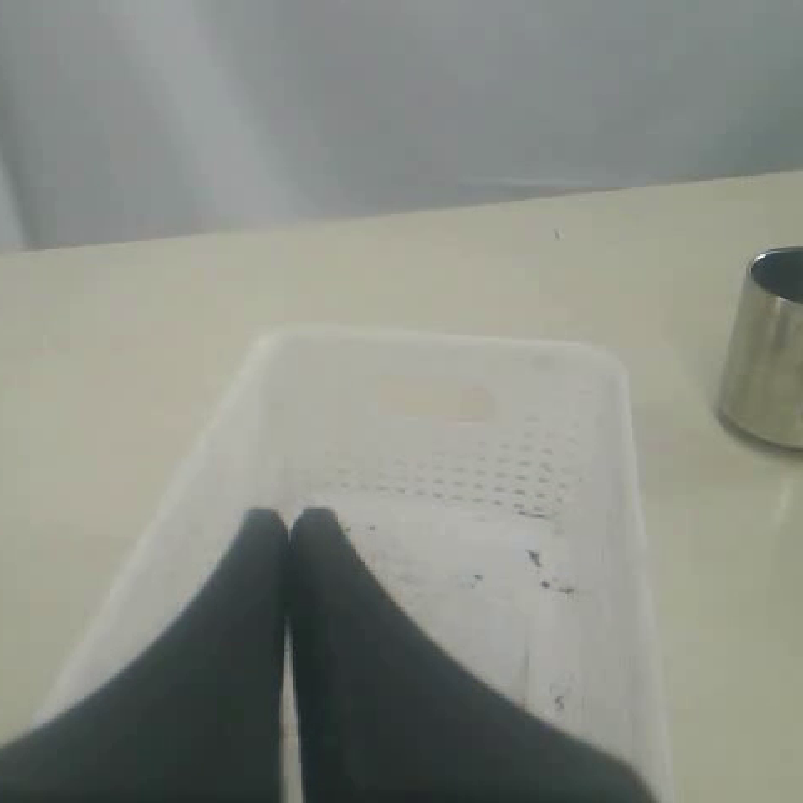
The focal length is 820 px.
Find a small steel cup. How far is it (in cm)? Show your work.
Pixel: (778, 363)
Edges: (776, 250), (776, 444)
Apparent size = 444 - 250 = 194 px
True size: about 9.4 cm
Depth = focal length * true size / apparent size = 820 * 9.4 / 194 = 39.7 cm
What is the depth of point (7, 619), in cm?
34.9
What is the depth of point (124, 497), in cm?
41.1
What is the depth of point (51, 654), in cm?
33.3
